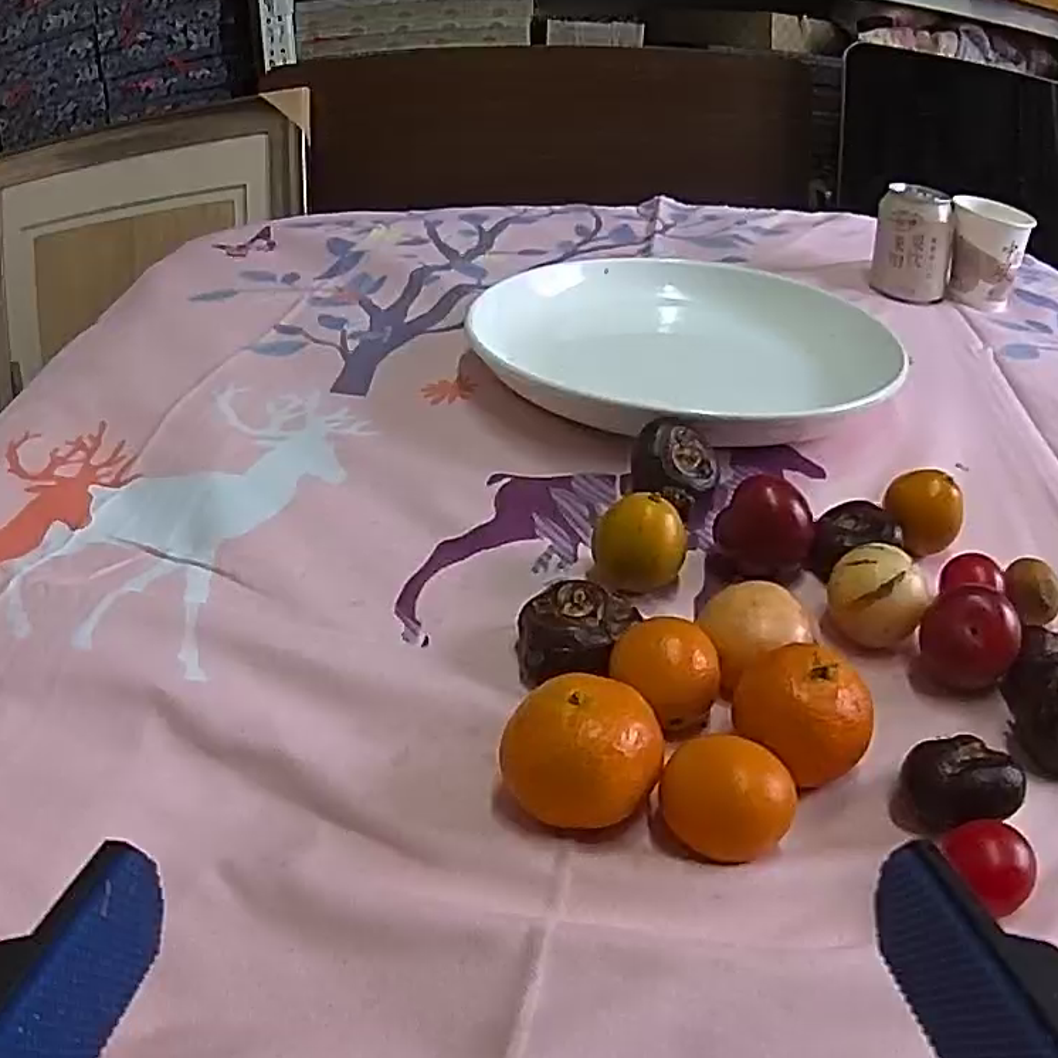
If the camera may only move in a straight line, which of the paper cup seen at (990, 233) or the tan round fruit seen at (880, 592) is the longer trip to bump? Answer: the paper cup
If a text caption were centered exactly between the tan round fruit seen at (880, 592) and the orange seen at (580, 752), on which side of the caption would the orange seen at (580, 752) be: right or left? Answer: left
If a finger tracing straight across the picture must touch the tan round fruit seen at (880, 592) before the orange seen at (580, 752), does it start from the left or right? Answer: right
If the image were rotated by four quarter turns, would the white plate seen at (753, 355) sit on the right or left? Answer: right
